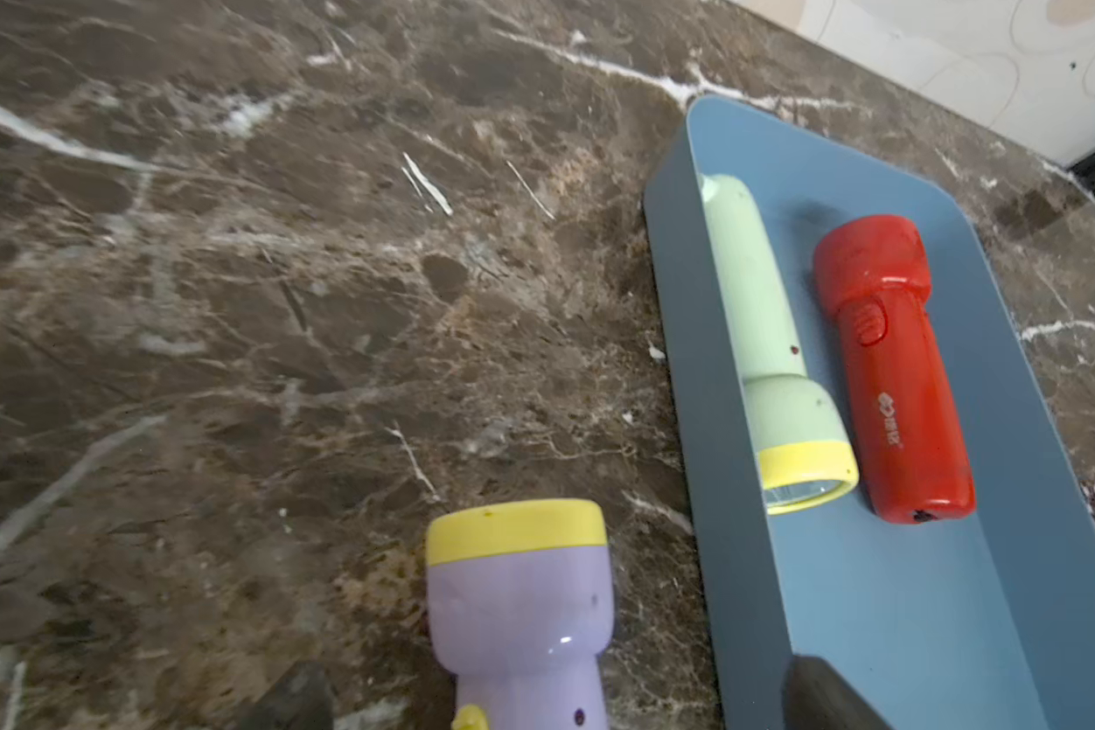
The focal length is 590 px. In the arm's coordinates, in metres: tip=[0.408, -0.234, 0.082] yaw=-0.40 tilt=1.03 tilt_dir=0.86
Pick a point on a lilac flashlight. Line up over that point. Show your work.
Lilac flashlight: at (519, 559)
Where the gripper would land: (469, 694)
Offset right in the picture ~ 0.004 m
Offset up in the picture ~ 0.024 m
Picture right, in the arm's axes = (cos(yaw), sin(yaw)) = (cos(-0.40), sin(-0.40)) = (0.921, -0.389)
Picture up, in the arm's axes = (-sin(yaw), cos(yaw)) = (0.389, 0.921)
Move = offset right * picture right + offset up * picture up = 0.004 * (0.921, -0.389) + 0.024 * (0.389, 0.921) = (0.013, 0.021) m
Target = tip + move = (0.408, -0.234) + (0.013, 0.021) = (0.421, -0.213) m
Length of the move = sqrt(0.013**2 + 0.021**2) = 0.025 m
Lined up already (within 0.02 m)? 0.025 >= 0.02, so no
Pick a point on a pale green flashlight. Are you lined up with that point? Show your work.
Pale green flashlight: at (804, 454)
Where the gripper would land: (469, 694)
Offset right in the picture ~ 0.095 m
Offset up in the picture ~ 0.060 m
Picture right, in the arm's axes = (cos(yaw), sin(yaw)) = (cos(-0.40), sin(-0.40)) = (0.921, -0.389)
Picture up, in the arm's axes = (-sin(yaw), cos(yaw)) = (0.389, 0.921)
Move = offset right * picture right + offset up * picture up = 0.095 * (0.921, -0.389) + 0.060 * (0.389, 0.921) = (0.111, 0.018) m
Target = tip + move = (0.408, -0.234) + (0.111, 0.018) = (0.519, -0.216) m
Length of the move = sqrt(0.111**2 + 0.018**2) = 0.112 m
Lined up (within 0.02 m)? 0.112 >= 0.02, so no
